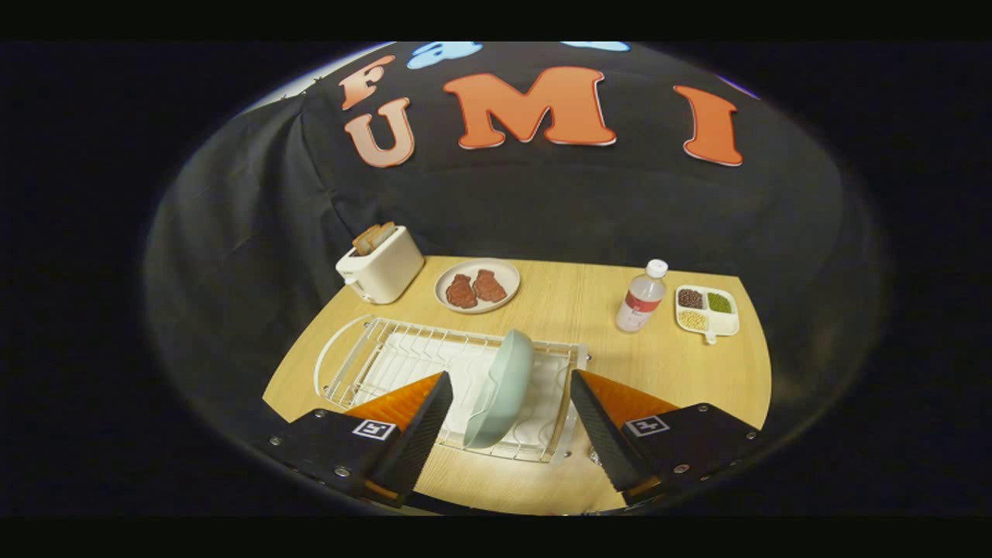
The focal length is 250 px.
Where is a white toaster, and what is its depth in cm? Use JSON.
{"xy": [380, 272], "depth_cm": 52.8}
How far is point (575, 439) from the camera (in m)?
0.308
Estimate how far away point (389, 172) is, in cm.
56.5
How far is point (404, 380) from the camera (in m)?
0.416
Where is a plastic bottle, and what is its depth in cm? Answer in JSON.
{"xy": [645, 293], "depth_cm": 33.3}
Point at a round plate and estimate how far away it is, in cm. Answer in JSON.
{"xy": [504, 272], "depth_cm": 58.4}
